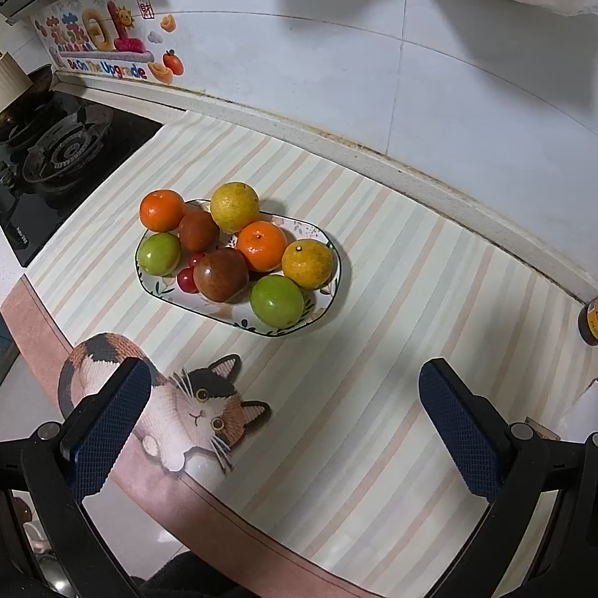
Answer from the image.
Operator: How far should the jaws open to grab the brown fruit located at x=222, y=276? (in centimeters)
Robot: About 6.2 cm
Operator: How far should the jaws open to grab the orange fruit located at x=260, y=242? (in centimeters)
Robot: About 5.4 cm
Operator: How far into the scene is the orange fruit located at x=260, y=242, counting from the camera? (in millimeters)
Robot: About 383 mm
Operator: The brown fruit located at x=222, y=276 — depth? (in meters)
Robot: About 0.356 m
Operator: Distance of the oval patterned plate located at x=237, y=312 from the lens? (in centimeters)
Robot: About 38.8 cm
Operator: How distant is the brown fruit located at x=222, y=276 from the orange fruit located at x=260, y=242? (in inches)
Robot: About 2.4 in
